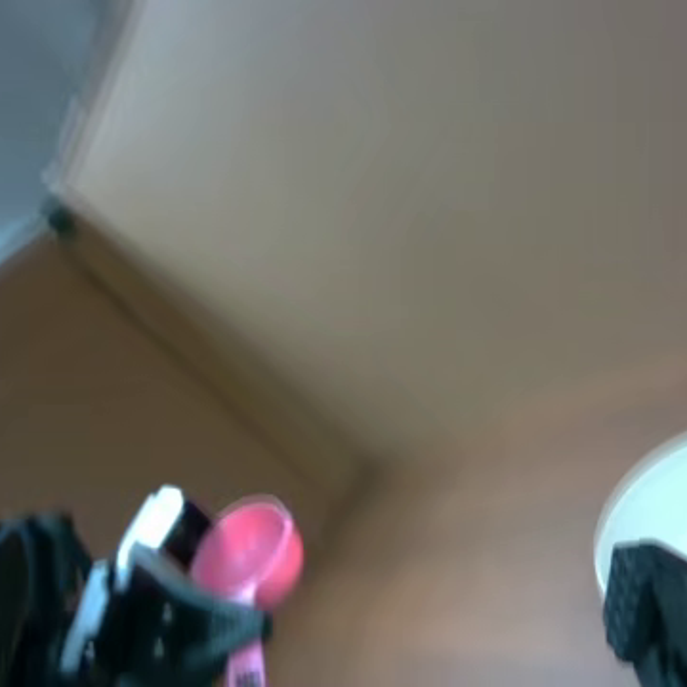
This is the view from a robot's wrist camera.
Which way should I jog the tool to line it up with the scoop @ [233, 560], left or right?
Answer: Looks like left.
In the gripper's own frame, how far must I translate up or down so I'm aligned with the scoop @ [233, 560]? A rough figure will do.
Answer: Move 25 centimeters down.
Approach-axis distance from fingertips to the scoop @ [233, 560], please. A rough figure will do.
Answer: Close to 26 centimeters.
